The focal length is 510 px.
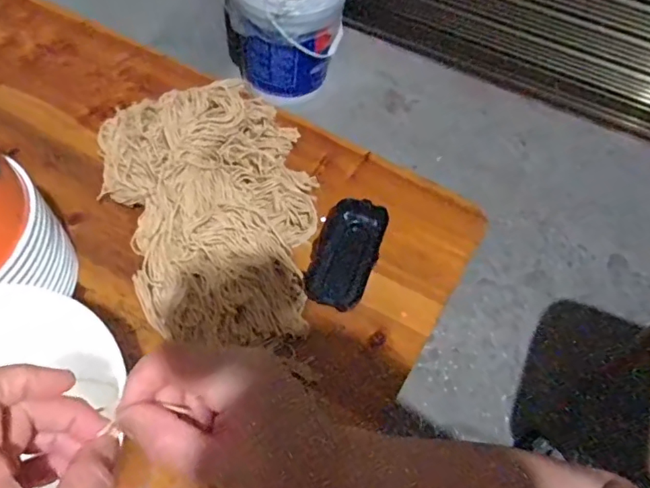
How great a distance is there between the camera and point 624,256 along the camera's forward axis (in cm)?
130.2

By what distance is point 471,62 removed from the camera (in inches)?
57.88

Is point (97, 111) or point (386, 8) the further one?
point (386, 8)

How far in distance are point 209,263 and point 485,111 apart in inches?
49.89

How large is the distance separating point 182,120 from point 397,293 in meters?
0.26

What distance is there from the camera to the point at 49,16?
0.65 m

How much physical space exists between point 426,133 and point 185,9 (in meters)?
0.77

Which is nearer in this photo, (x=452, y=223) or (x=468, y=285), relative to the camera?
(x=452, y=223)

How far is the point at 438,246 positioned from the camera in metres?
0.49

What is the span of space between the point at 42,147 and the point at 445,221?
0.42 m

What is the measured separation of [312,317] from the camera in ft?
1.45

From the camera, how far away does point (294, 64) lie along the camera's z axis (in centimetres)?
141.5

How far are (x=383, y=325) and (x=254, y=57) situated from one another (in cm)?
119.1

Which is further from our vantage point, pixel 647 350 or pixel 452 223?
pixel 647 350

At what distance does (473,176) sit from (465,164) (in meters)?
0.04

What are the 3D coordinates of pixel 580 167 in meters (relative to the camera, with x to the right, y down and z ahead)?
(0.663, -0.198, 1.318)

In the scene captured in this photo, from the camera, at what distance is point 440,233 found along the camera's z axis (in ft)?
1.62

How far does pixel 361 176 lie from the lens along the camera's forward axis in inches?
20.94

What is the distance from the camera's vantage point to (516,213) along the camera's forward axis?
134.8cm

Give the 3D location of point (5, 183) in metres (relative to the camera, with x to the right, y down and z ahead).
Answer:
(-0.227, -0.043, 0.360)

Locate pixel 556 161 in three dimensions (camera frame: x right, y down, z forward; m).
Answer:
(0.618, -0.220, 1.355)

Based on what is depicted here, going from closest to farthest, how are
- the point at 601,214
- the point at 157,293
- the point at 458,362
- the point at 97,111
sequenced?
the point at 157,293, the point at 97,111, the point at 458,362, the point at 601,214

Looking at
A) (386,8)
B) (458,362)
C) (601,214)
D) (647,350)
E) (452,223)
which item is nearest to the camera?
(452,223)
